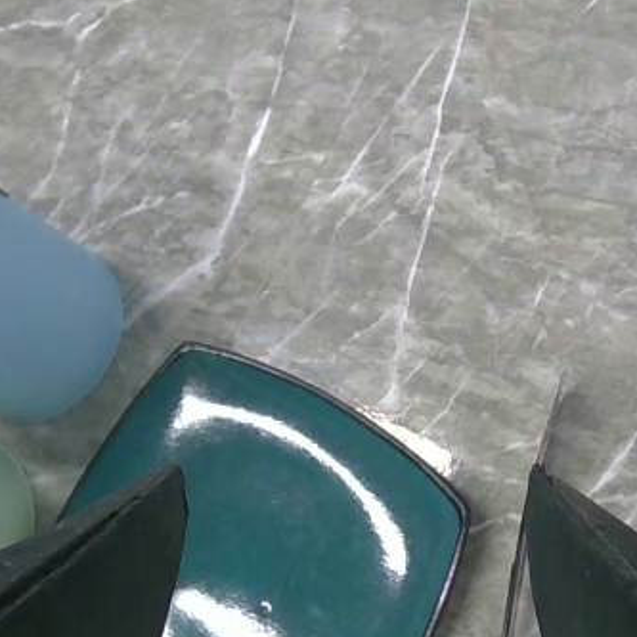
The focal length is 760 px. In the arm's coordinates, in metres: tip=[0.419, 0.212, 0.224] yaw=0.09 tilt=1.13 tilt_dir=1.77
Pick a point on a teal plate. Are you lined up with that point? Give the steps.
Teal plate: pixel (322, 540)
Where the gripper would land, going straight down: (465, 536)
Gap right in the picture ≈ -0.065 m
Gap up in the picture ≈ -0.002 m
Picture right, in the arm's axes = (cos(yaw), sin(yaw)) = (cos(0.09), sin(0.09)) = (0.996, 0.090)
Picture up, in the arm's axes = (-sin(yaw), cos(yaw)) = (-0.090, 0.996)
Move = gap right × picture right + gap up × picture up = -0.065 × (0.996, 0.090) + (-0.002) × (-0.090, 0.996) = (-0.065, -0.008) m
Goal = tip + move = (0.419, 0.212) + (-0.065, -0.008) = (0.354, 0.204) m
Distance to move = √((-0.065)² + (-0.008)²) = 0.065 m
Lined up (within 0.02 m)? 0.065 ≥ 0.02, so no
